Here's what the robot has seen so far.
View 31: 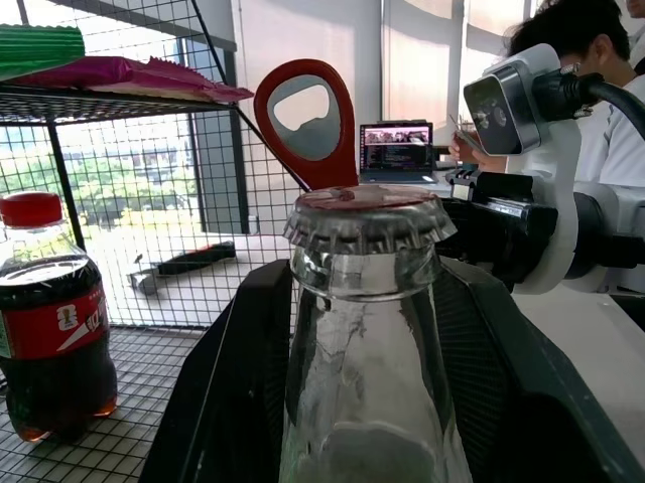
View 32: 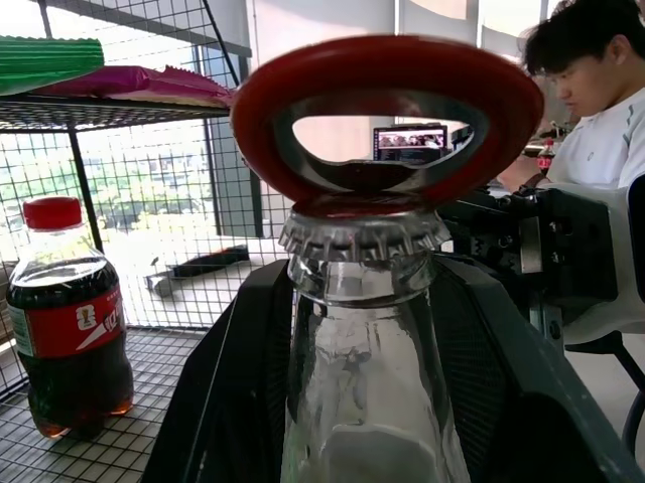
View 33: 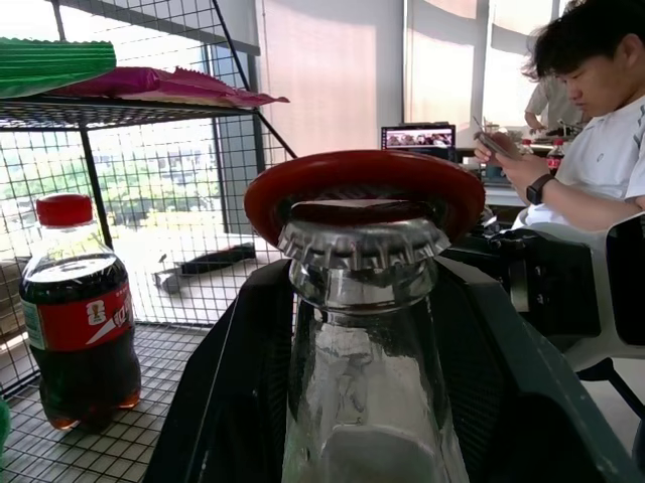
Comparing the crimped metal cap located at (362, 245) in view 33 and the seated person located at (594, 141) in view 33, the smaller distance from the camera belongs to the crimped metal cap.
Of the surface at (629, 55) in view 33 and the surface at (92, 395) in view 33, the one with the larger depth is the surface at (629, 55) in view 33.
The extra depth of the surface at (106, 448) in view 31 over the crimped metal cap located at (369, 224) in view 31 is 173 millimeters.
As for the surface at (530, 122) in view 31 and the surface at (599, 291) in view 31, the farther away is the surface at (599, 291) in view 31.
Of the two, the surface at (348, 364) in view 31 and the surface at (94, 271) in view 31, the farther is the surface at (94, 271) in view 31.
